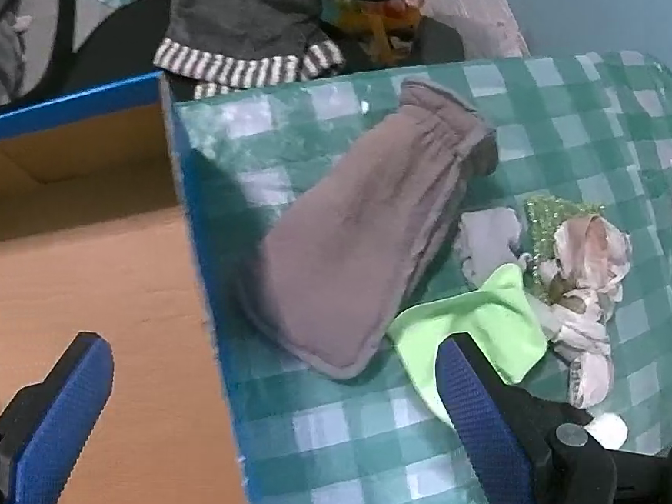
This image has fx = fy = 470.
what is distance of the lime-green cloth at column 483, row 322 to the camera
About 29 cm.

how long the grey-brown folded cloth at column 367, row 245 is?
About 20 cm.

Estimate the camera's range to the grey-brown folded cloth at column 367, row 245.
About 30 cm.

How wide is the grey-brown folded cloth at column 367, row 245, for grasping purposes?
About 9 cm.

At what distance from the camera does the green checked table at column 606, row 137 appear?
About 36 cm.

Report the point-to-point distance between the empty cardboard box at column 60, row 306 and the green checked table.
About 49 cm.

